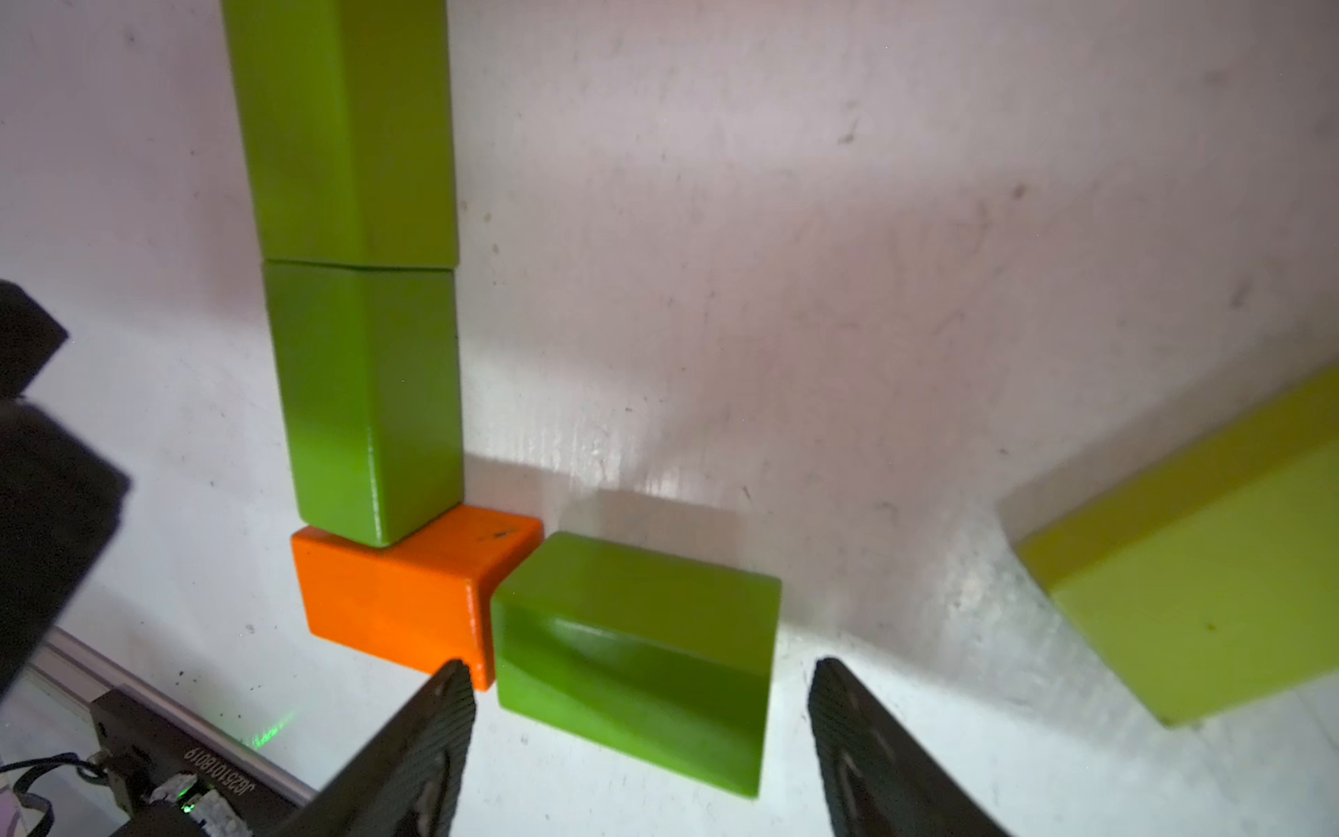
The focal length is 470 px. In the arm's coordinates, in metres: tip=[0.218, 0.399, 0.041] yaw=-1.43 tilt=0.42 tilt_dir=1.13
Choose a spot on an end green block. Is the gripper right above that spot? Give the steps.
End green block: pixel (638, 617)
Where the gripper would land: (654, 682)
Error right in the picture ≈ -0.006 m
Error up in the picture ≈ 0.009 m
Picture right, in the arm's axes = (cos(yaw), sin(yaw)) = (cos(-1.43), sin(-1.43)) = (0.140, -0.990)
Picture up, in the arm's axes = (-sin(yaw), cos(yaw)) = (0.990, 0.140)
Move = error right · picture right + error up · picture up = -0.006 · (0.140, -0.990) + 0.009 · (0.990, 0.140) = (0.008, 0.007) m
Target = tip + move = (0.218, 0.399) + (0.008, 0.007) = (0.226, 0.406) m
Length of the move = √(0.008² + 0.007²) = 0.011 m
Lined up (within 0.02 m)? 0.011 < 0.02, so yes
